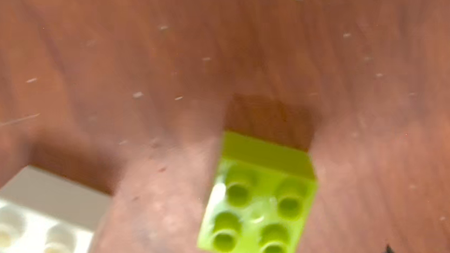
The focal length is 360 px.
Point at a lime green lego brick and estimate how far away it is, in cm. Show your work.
Location: (263, 191)
Edge pixels: (212, 190), (307, 215)
Span in the image = √((307 − 212)² + (215 − 190)²) = 98 px
Real span ≈ 3.0 cm
Distance = focal length × real span / span in the image = 360 × 3.0 / 98 = 11.0 cm
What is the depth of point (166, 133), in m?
0.123
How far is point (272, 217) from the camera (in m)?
0.112
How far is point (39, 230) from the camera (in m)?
0.111
